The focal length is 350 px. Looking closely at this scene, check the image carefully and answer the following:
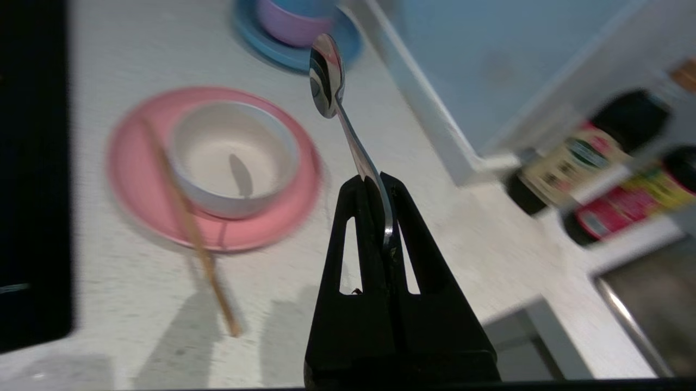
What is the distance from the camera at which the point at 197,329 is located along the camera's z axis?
28.1cm

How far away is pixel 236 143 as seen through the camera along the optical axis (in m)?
0.379

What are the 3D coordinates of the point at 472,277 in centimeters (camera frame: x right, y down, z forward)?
(14.6, 8.9, 40.6)

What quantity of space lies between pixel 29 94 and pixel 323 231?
313 mm

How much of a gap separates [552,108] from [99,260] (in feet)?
1.570

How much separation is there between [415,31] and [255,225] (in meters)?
0.396

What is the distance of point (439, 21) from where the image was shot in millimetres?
495

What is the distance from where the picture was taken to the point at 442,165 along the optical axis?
499mm

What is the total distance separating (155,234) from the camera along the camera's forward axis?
1.023 ft

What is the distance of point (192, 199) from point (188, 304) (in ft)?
0.298

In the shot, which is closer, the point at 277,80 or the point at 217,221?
the point at 217,221

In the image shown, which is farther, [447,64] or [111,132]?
[447,64]

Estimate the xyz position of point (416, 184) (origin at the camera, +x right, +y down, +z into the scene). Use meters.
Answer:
(0.092, -0.021, 0.460)

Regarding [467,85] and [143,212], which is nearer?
[143,212]

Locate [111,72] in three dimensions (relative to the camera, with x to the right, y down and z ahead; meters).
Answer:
(-0.260, -0.142, 0.388)

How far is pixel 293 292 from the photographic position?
32.7 centimetres

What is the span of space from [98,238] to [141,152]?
0.090m

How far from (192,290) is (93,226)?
100mm

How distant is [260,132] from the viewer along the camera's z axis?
371mm

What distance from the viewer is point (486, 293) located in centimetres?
40.1

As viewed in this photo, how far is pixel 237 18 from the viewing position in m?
0.473
